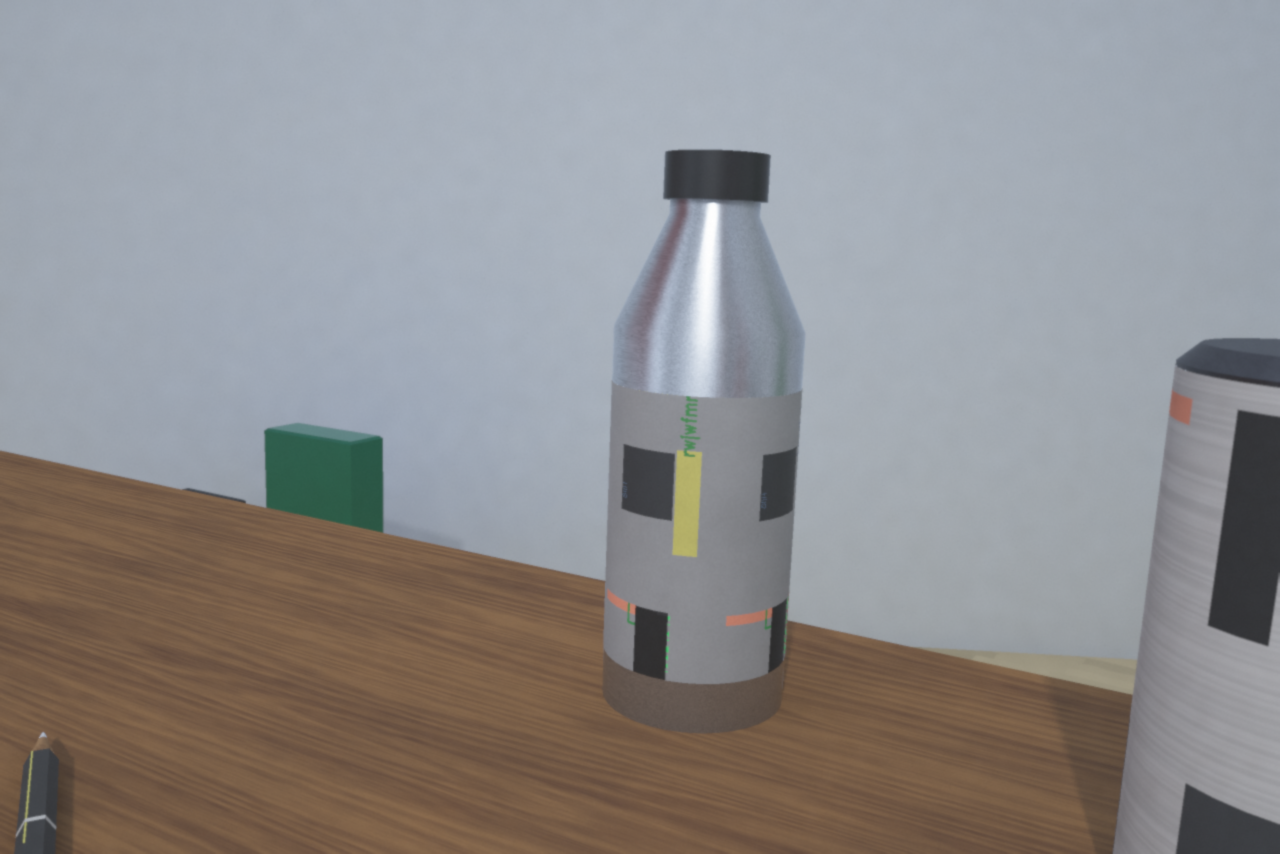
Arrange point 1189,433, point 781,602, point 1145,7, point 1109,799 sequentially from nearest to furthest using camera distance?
point 1189,433, point 1109,799, point 781,602, point 1145,7

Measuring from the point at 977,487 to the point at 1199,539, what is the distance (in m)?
2.72

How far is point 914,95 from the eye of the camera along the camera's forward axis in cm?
263.2

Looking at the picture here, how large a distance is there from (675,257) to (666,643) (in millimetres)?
108

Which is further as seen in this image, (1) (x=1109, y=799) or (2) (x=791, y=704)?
(2) (x=791, y=704)

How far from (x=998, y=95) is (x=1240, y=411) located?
268.3 centimetres

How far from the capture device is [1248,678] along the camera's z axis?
0.19 m

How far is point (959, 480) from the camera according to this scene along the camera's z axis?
2.80m

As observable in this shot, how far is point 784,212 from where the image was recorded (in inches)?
106.35

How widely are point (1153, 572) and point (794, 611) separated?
2733mm

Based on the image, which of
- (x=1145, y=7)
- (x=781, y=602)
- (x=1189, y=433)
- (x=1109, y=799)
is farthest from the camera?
(x=1145, y=7)

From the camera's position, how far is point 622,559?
304mm

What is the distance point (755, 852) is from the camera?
0.24 m

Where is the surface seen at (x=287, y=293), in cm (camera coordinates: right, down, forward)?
(-94.1, -35.6, 281.6)

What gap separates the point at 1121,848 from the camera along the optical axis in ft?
0.73

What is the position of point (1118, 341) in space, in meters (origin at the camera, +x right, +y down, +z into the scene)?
(1.228, -0.220, 2.708)

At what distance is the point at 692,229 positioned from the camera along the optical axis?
29.0cm

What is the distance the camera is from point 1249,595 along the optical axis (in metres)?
0.19

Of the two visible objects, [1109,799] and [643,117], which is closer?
[1109,799]

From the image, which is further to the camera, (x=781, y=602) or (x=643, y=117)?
(x=643, y=117)

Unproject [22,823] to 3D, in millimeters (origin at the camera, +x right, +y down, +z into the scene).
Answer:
(-136, 88, 233)

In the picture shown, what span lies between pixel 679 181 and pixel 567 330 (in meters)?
2.51

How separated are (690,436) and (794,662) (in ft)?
0.36
